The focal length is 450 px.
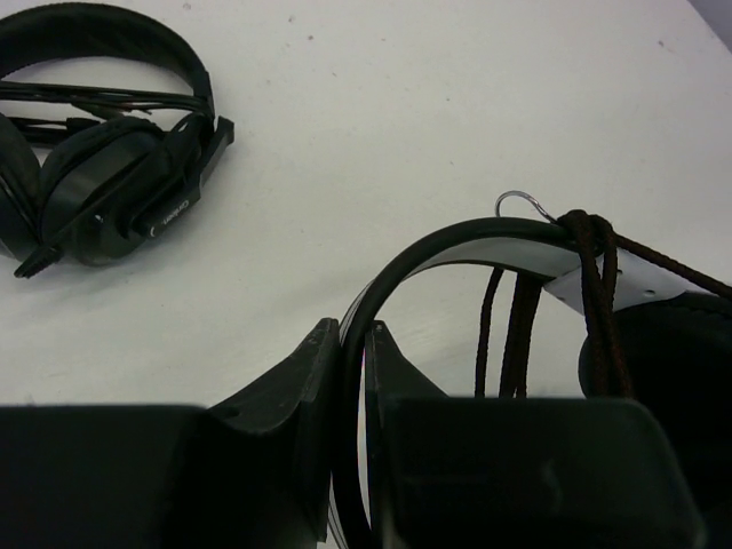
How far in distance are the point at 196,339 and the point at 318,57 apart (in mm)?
270

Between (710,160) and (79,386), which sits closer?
(79,386)

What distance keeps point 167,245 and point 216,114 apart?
117mm

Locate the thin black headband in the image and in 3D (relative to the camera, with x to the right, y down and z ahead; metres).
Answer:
[458,240], at (0.031, -0.014, 0.157)

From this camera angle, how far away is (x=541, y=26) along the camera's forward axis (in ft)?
1.60

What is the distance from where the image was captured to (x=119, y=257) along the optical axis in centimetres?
26.0

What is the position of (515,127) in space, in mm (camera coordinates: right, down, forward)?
(136, -142, 414)

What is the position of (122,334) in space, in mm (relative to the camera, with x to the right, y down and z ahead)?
(-148, 33, 266)

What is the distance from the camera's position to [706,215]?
1.395ft

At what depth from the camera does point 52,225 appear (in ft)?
0.73

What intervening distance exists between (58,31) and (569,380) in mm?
443

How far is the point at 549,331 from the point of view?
33.3 cm

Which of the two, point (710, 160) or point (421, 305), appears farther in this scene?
point (710, 160)

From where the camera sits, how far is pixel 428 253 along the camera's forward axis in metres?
0.15

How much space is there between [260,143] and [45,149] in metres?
0.14

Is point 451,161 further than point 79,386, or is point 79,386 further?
point 451,161

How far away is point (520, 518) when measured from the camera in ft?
0.10

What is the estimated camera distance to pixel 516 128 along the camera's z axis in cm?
41.4

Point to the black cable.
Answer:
(591,275)
